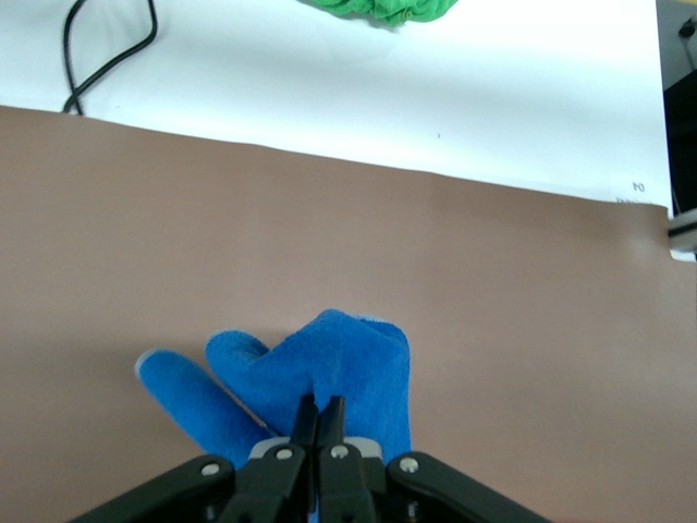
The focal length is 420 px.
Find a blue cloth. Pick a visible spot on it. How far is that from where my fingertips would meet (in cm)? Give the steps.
Where the fingertips would meet: pixel (323, 416), depth ≈ 16.4 cm
Blue cloth: pixel (350, 356), depth ≈ 17.5 cm
Ahead = object depth − fingertip depth = 17.5 − 16.4 = 1.1 cm
Right of the fingertips ≈ 1.0 cm
Down from the fingertips ≈ -2.1 cm
Distance = √(ahead² + right² + down²) = √(1.1² + 1.0² + (-2.1)²) = 2.6 cm
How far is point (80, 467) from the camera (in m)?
0.368
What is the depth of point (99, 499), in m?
0.365
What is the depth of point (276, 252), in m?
0.438
